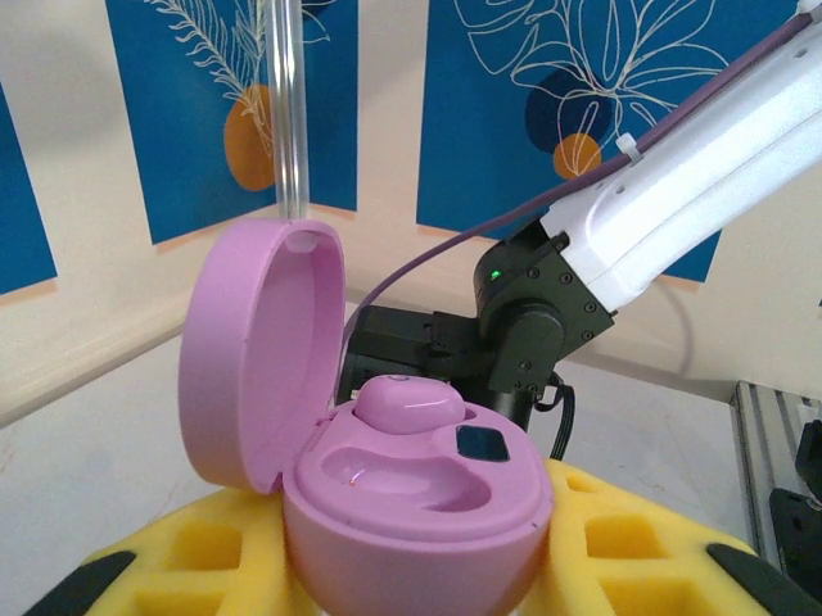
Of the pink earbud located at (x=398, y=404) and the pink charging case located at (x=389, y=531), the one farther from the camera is the pink earbud.
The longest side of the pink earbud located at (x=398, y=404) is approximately 2.0 cm.
